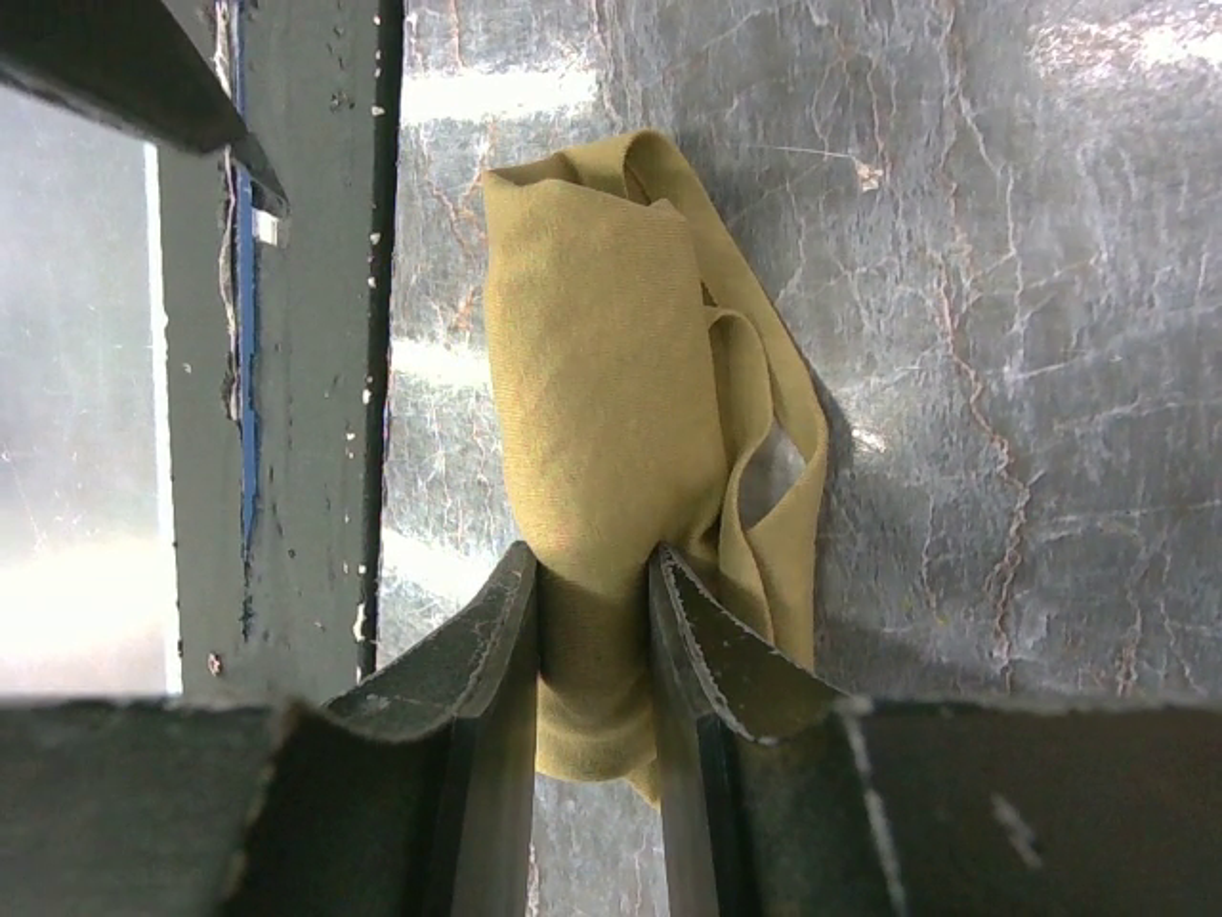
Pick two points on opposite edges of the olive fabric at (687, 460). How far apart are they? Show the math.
Physical size ≈ 5.8 cm
Edge pixels: (506, 483), (824, 444)
Size in the image = sqrt((824 - 506)^2 + (483 - 444)^2) = 320 px
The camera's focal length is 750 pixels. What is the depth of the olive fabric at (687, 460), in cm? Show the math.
Depth = focal length * physical size / size in the image = 750 * 5.8 / 320 = 13.6 cm
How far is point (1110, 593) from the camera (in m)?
0.12
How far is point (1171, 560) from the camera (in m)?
0.11
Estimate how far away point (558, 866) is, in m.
0.20
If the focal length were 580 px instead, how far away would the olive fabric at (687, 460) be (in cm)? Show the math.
Depth = focal length * physical size / size in the image = 580 * 5.8 / 320 = 10.5 cm
